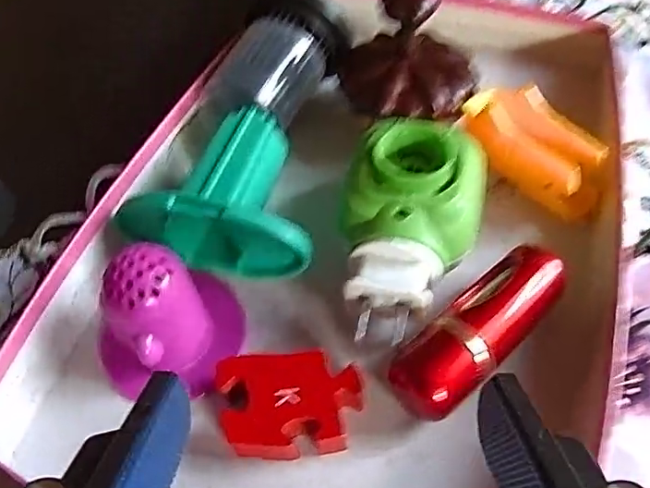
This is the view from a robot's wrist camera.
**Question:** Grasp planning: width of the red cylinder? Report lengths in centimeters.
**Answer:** 2.5

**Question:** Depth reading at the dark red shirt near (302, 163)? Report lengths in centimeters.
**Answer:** not in frame

